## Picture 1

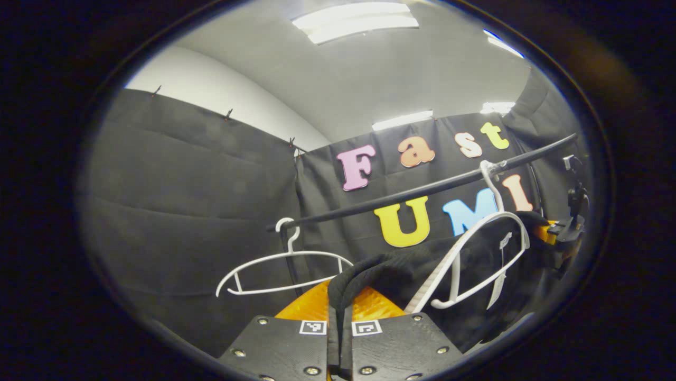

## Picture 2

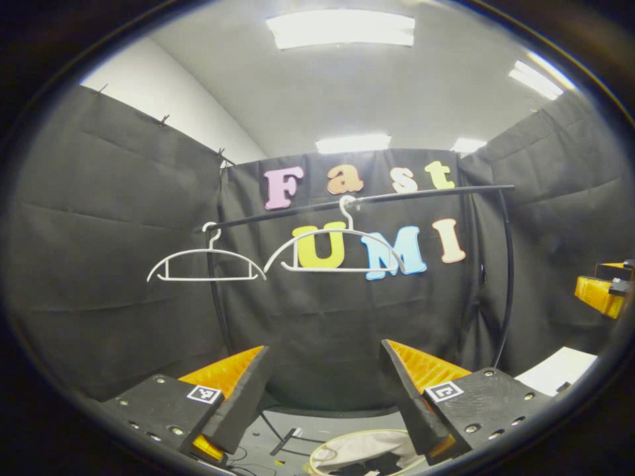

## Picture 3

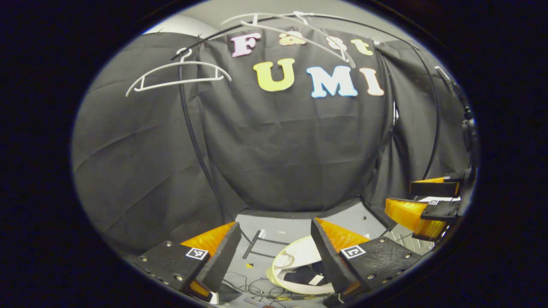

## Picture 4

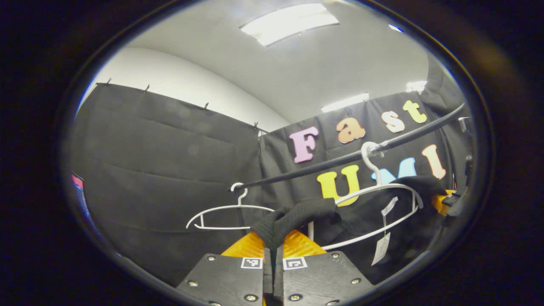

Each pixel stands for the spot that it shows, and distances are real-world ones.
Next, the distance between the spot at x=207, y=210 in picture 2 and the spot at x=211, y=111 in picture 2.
60.0 in.
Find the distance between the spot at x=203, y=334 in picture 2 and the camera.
36.7 in.
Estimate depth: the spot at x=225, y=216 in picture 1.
26.8 in.
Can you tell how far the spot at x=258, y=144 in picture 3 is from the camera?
38.8 in.
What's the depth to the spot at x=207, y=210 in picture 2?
50.3 in.
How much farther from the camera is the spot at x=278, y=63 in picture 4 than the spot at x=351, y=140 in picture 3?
33.3 in.
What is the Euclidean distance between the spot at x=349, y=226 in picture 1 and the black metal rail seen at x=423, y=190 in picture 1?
32.3 in.
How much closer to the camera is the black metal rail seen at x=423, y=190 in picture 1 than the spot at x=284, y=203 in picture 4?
31.1 in.
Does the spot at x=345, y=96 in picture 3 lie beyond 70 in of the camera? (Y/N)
N.
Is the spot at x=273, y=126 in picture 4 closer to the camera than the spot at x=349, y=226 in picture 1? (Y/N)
N.
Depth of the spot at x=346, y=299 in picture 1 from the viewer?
3.3 in.
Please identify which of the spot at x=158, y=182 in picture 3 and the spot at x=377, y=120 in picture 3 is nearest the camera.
The spot at x=158, y=182 in picture 3.
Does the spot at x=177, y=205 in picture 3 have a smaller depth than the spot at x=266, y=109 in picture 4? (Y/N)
Y.
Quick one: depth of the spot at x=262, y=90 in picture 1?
67.0 in.
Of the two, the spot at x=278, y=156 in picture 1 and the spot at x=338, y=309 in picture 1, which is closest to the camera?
The spot at x=338, y=309 in picture 1.
